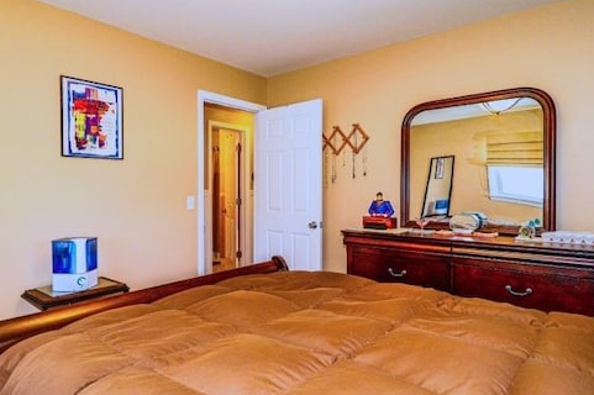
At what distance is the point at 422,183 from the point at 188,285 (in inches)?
82.5

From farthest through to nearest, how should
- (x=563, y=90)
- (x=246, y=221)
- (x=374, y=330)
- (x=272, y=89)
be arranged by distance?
(x=246, y=221)
(x=272, y=89)
(x=563, y=90)
(x=374, y=330)

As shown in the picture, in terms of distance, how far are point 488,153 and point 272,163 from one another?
1895 mm

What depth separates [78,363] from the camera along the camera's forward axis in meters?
1.00

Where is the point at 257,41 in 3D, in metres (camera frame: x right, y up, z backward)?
(-0.33, 1.26, -3.26)

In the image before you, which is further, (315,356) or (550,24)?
(550,24)

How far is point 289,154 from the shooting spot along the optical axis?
3.82m

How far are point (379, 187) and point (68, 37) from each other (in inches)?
103

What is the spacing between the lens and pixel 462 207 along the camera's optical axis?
3096 millimetres

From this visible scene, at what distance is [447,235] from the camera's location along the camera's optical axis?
280 centimetres

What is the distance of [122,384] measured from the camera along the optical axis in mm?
892

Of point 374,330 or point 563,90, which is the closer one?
point 374,330

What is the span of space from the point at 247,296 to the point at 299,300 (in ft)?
0.73

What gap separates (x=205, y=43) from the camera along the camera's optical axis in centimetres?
327

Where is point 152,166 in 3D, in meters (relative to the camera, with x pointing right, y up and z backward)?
(-1.18, 0.25, -3.15)

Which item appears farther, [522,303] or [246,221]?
[246,221]

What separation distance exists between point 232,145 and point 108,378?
5118 millimetres

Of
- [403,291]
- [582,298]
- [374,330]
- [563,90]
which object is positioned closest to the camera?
[374,330]

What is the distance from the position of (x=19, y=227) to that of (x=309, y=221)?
7.42 feet

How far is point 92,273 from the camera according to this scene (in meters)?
2.38

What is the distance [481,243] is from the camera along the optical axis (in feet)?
8.22

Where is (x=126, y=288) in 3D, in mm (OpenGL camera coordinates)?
(-1113, -592, -2482)

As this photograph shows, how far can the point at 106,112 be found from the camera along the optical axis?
9.29 feet
